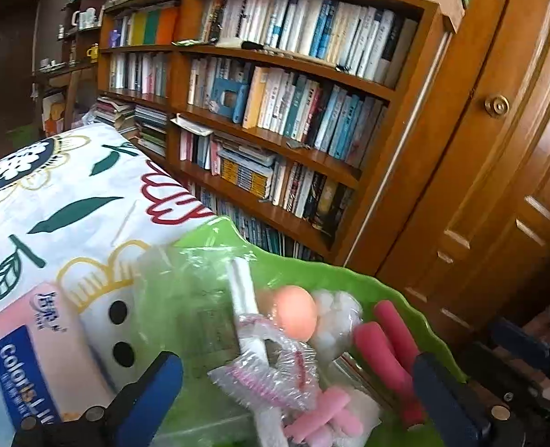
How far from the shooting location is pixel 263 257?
0.693ft

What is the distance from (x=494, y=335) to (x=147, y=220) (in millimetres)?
317

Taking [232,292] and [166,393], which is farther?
[232,292]

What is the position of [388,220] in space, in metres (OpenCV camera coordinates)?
(0.391, -0.019, 0.920)

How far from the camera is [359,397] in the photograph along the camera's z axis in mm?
124

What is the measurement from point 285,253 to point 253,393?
963 millimetres

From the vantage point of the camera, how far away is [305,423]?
9.8 cm

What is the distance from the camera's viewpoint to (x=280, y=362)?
12.1cm

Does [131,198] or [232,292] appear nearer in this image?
[232,292]

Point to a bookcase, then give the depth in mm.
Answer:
(298, 111), 799 mm

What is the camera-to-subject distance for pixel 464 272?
804 mm

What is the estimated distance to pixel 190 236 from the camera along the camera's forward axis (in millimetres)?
189

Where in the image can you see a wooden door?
(548,156)

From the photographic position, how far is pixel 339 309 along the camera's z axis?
0.555ft

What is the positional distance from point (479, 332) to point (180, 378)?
1179mm

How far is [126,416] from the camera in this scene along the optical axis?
59 millimetres

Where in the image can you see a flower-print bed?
(47, 206)

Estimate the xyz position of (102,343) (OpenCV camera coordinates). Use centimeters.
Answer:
(-12.1, 7.5, 15.4)

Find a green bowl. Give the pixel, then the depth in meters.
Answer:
(343, 272), 0.206 meters

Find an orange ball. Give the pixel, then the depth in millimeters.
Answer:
[295, 311], 152 millimeters

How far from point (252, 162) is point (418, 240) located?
63.1 centimetres

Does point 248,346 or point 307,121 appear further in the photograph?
point 307,121
